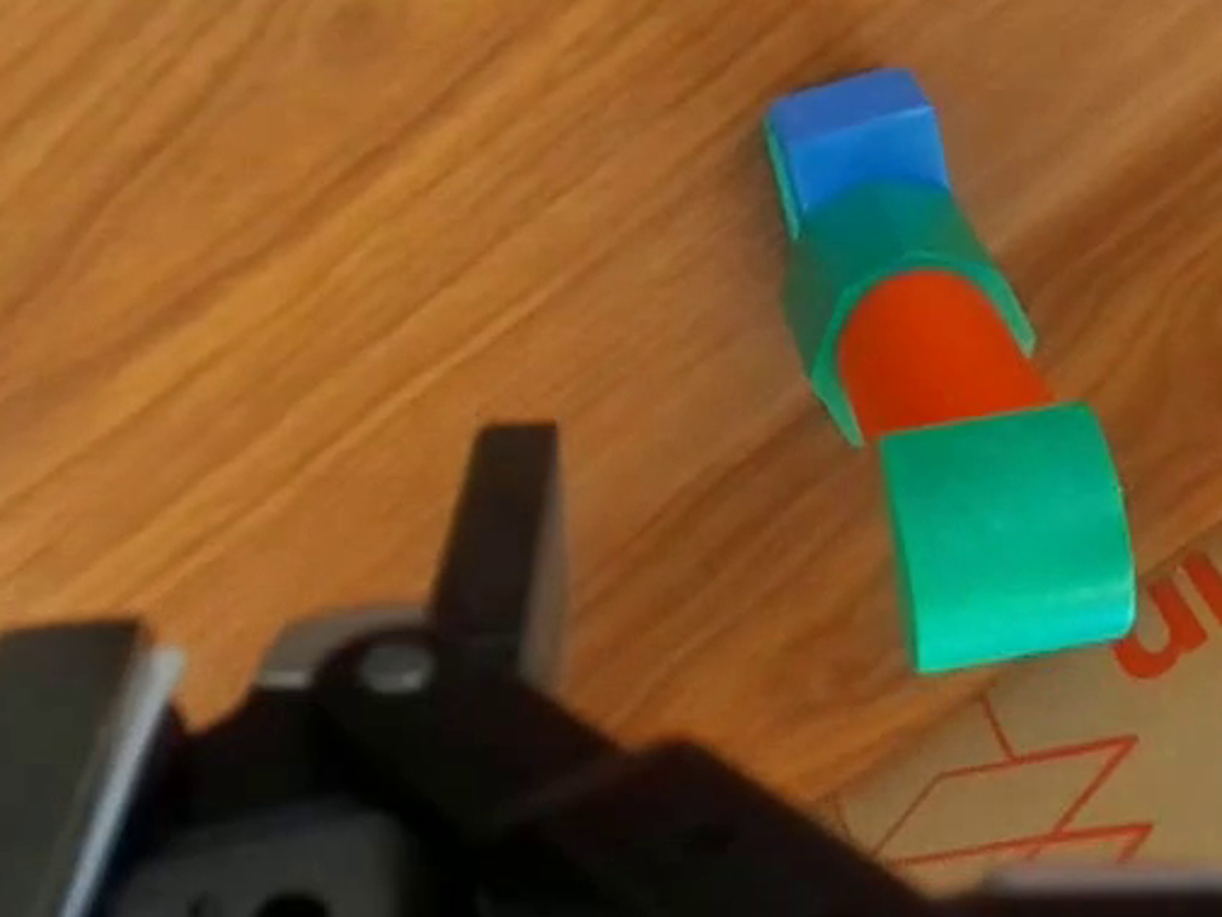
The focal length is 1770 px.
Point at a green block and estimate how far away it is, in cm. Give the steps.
Position in the image: (1003, 489)
Endpoints: (991, 418), (1031, 654)
Size in the image = √((1031 − 991)² + (654 − 418)²) = 239 px
Physical size ≈ 3.3 cm
Distance from the camera = focal length × physical size ÷ size in the image = 1770 × 3.3 ÷ 239 = 24.4 cm
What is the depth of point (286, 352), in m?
0.387
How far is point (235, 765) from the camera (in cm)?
11.2
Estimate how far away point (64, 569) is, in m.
0.402
